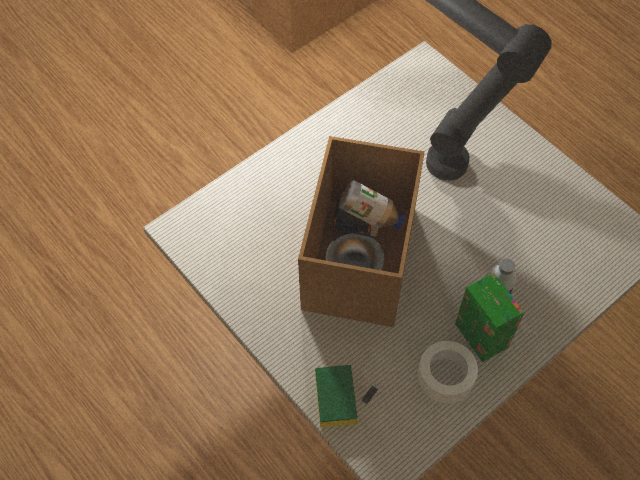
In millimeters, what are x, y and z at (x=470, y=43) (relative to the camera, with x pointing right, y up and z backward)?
(547, 714, -3070)

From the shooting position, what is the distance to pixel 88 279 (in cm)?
258.1

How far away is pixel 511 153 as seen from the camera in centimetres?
200.1

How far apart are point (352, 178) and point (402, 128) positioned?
0.863ft

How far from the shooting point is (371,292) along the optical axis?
1.66 meters

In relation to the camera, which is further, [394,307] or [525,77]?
[394,307]

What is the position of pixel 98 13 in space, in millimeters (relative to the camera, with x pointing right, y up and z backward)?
(-828, 847, -3158)

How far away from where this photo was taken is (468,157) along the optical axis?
195.4 centimetres

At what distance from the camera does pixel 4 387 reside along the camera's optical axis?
2.40 m

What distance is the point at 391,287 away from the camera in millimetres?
1624

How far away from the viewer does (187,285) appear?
2.57m

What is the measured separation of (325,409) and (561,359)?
3.448ft

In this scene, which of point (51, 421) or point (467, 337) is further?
point (51, 421)

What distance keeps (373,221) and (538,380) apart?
947 mm

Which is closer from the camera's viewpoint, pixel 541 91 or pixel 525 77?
pixel 525 77

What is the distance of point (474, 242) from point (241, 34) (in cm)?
157.2

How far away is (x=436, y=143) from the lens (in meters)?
1.88
